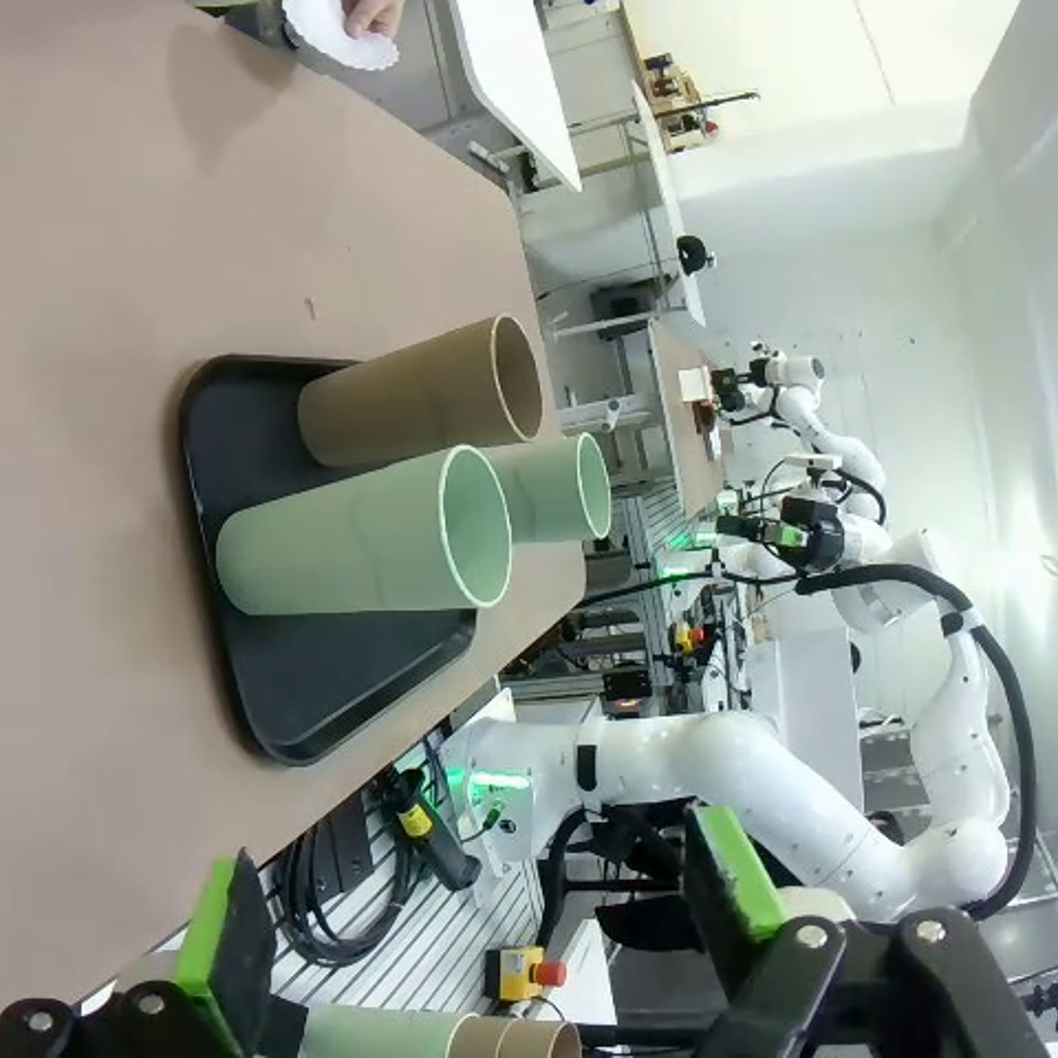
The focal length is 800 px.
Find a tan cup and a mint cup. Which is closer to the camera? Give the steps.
Tan cup: pixel (461, 386), depth ≈ 48.3 cm
Mint cup: pixel (413, 534), depth ≈ 39.0 cm
Compare the depths: 39.0 < 48.3
Answer: mint cup
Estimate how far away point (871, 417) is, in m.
4.354
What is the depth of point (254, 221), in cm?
52.9
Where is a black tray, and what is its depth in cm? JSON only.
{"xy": [309, 677], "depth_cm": 52.4}
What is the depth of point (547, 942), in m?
1.113
